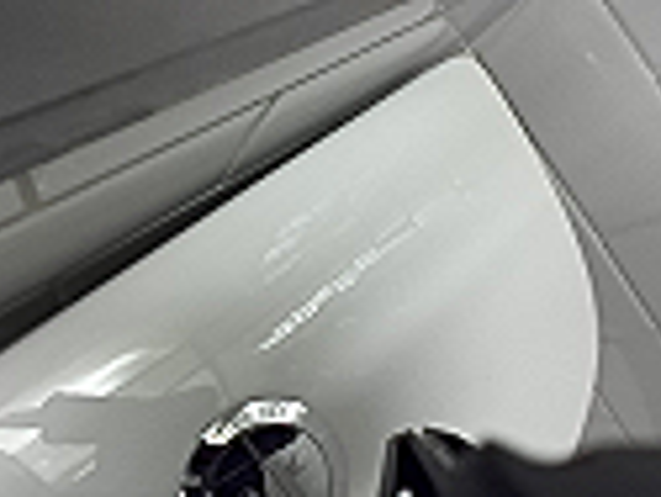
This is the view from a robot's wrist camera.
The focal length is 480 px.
Tell me how far into the scene pixel (637, 309) sits, measured from the camera. [centimeters] No need to be exact. 33 cm or so.
What is the distance between the camera and pixel (653, 129) in centimeters? No need to be exact. Pixel (653, 129) sits about 27 cm away.
how far away is pixel (642, 44) from pixel (631, 436)
[centimeters] No need to be exact. Straight line: 30 cm.
